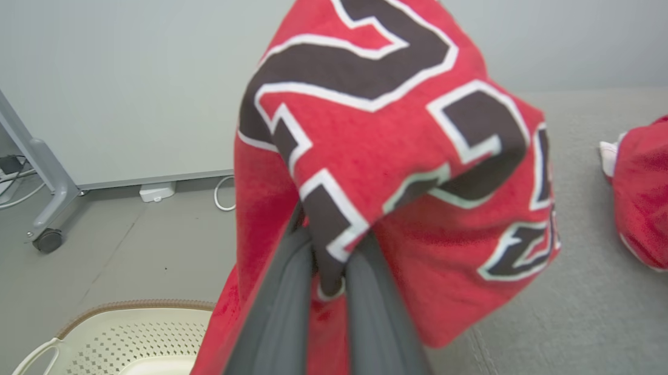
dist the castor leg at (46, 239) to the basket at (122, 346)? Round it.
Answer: Estimated: 48 cm.
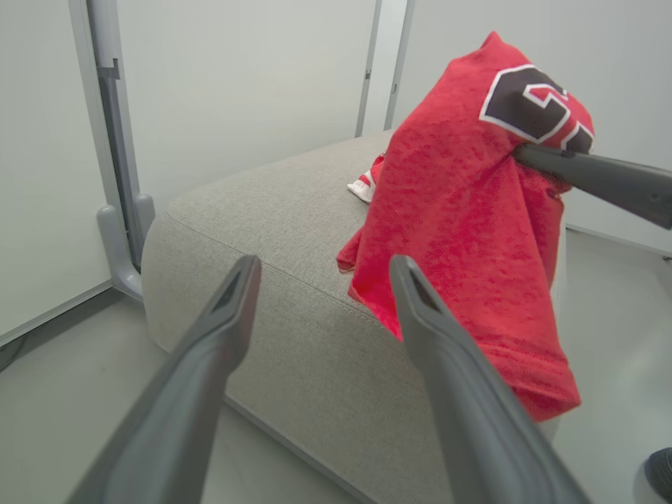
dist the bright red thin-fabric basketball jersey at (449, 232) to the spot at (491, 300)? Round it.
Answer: Estimated: 4 cm.
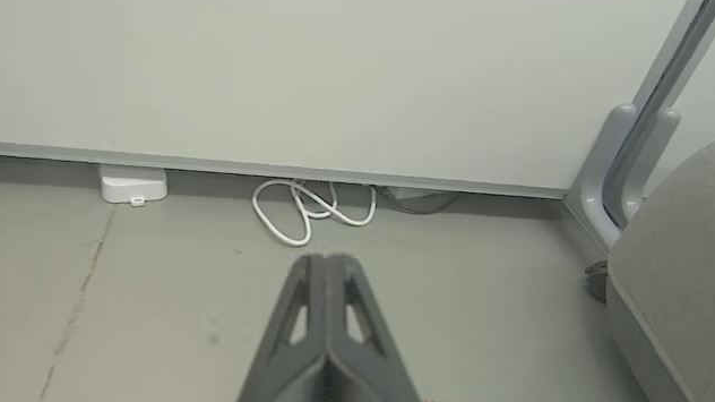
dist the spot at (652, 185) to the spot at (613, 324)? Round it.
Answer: Estimated: 36 cm.
